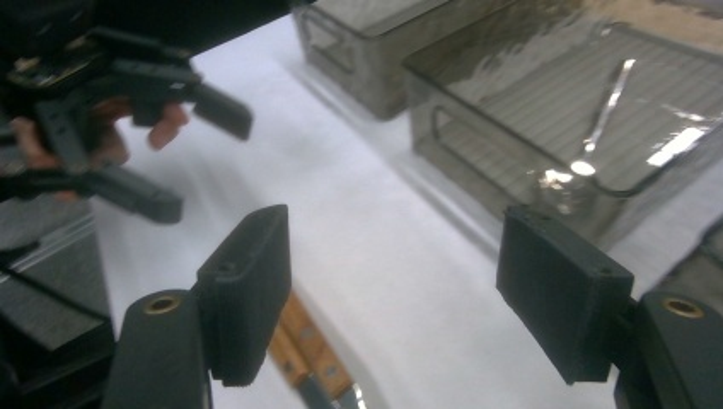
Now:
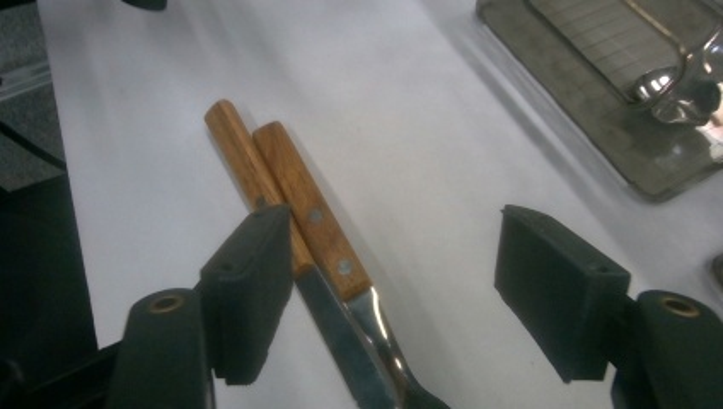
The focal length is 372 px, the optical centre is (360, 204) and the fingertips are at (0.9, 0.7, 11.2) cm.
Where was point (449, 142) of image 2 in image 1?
[405, 253]
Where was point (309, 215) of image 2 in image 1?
[301, 334]
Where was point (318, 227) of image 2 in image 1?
[308, 342]
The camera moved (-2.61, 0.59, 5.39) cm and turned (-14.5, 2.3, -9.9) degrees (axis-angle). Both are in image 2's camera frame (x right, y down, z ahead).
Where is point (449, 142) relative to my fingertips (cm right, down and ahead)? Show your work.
In image 1: (405, 253)
Lens distortion: small
Without the rotation = (405, 253) rotated by (14.5, -2.3, 9.9) degrees = (389, 164)
Parallax in x = 389 - 449 = -60 px
Pixels from centre = 389 - 360 = 29 px
Depth = (focal length * move right - pixels from centre * move ahead) / parallax = (372 * (-2.61) - 29 * 5.39) / (-60) = (-970.92 - 156.31) / (-60) = -1127.23 / (-60) = 18.8 cm
Right of the camera = (x - centre x) * depth / focal length = (449 - 360) * 18.8 / 372 = 4.5 cm
Down from the camera = (y - centre y) * depth / focal length = (142 - 204) * 18.8 / 372 = -3.1 cm
Offset = (right, down, depth) - fingertips = (4.5, -3.1, 18.8) - (0.9, 0.7, 11.2) = (3.6, -3.8, 7.6) cm
Between the fingers? no
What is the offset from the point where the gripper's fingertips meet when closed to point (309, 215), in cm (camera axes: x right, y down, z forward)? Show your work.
In image 1: (301, 334)
Lens distortion: small
Without the rotation = (301, 334) rotated by (14.5, -2.3, 9.9) degrees = (276, 223)
Parallax in x = 276 - 309 = -33 px
Pixels from centre = 276 - 360 = -84 px
Depth = (focal length * move right - pixels from centre * move ahead) / parallax = (372 * (-2.61) - (-84) * 5.39) / (-33) = (-970.92 - (-452.76)) / (-33) = -518.16 / (-33) = 15.7 cm
Right of the camera = (x - centre x) * depth / focal length = (309 - 360) * 15.7 / 372 = -2.2 cm
Down from the camera = (y - centre y) * depth / focal length = (215 - 204) * 15.7 / 372 = 0.5 cm
Offset = (right, down, depth) - fingertips = (-2.2, 0.5, 15.7) - (0.9, 0.7, 11.2) = (-3.1, -0.2, 4.5) cm
Between the fingers? no
